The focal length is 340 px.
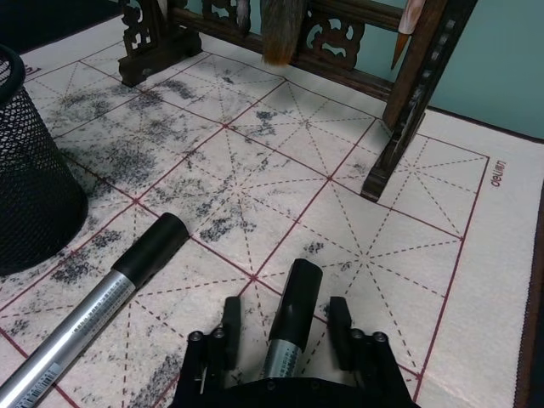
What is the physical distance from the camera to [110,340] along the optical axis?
0.556 ft

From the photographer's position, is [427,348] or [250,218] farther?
[250,218]

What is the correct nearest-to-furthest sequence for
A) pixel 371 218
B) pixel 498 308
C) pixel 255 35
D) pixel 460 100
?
pixel 498 308
pixel 371 218
pixel 255 35
pixel 460 100

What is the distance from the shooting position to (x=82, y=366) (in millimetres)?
161

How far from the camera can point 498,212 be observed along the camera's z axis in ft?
0.767

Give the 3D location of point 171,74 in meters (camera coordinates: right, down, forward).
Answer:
(-0.100, -0.131, 0.337)

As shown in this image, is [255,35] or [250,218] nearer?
[250,218]

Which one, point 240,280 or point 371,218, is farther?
point 371,218

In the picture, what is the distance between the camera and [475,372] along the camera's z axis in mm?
165

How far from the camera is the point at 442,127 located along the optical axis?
0.983ft

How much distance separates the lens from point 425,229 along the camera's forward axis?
0.731 feet

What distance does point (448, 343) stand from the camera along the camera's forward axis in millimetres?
173

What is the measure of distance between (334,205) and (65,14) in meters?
0.424

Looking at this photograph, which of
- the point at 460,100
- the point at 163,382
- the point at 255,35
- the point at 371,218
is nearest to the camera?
the point at 163,382

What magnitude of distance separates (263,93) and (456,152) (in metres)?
0.178

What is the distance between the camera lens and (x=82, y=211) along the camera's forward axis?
21.5 centimetres

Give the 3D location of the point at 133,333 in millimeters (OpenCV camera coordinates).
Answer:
(-71, 67, 172)

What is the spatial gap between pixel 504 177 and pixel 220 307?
0.771 feet

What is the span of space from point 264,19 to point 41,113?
20.8 centimetres

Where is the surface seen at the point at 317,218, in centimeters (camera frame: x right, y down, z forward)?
(3.2, 0.9, 22.6)

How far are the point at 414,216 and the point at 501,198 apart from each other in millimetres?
72

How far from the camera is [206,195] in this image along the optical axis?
235mm

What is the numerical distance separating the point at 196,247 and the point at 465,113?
0.283 m
